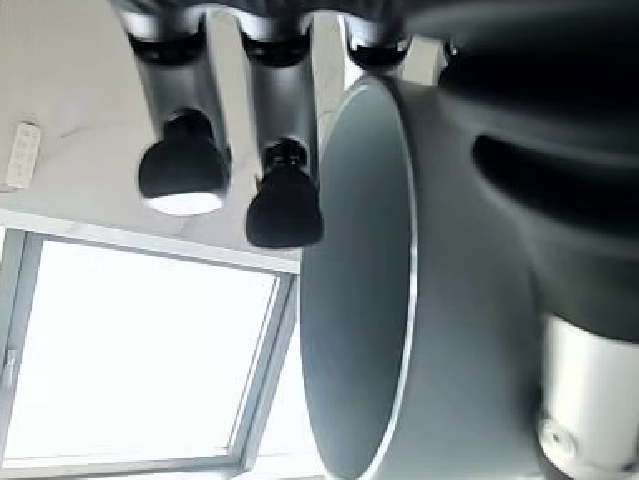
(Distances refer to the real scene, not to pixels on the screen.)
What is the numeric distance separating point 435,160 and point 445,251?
0.061 ft

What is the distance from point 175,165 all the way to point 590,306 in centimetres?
9.5

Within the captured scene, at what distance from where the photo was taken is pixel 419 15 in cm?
7.0

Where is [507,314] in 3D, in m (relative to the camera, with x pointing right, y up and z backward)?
(0.038, -0.015, -0.101)

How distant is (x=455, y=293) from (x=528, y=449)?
0.140ft

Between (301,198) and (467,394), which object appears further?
(301,198)

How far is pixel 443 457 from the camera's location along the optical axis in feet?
0.357

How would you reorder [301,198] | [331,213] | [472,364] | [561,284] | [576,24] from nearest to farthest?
1. [576,24]
2. [561,284]
3. [472,364]
4. [301,198]
5. [331,213]

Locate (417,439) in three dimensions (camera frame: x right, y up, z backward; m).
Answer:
(0.020, -0.042, -0.105)

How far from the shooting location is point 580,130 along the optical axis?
59 mm

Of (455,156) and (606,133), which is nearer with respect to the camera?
(606,133)

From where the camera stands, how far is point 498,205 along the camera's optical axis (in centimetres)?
7.6

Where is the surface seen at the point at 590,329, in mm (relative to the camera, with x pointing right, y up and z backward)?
(44, -15, -80)

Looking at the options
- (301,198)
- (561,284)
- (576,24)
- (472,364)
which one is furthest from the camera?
(301,198)

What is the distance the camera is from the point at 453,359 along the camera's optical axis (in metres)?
0.101

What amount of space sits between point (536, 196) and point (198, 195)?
0.280 ft

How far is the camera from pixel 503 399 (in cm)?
10.4

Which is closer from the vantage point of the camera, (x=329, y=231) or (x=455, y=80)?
(x=455, y=80)

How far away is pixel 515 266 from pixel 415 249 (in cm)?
2.1

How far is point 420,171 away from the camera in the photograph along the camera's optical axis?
0.342ft

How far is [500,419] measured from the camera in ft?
0.346

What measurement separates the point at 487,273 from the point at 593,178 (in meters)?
0.040

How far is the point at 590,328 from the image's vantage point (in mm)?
80
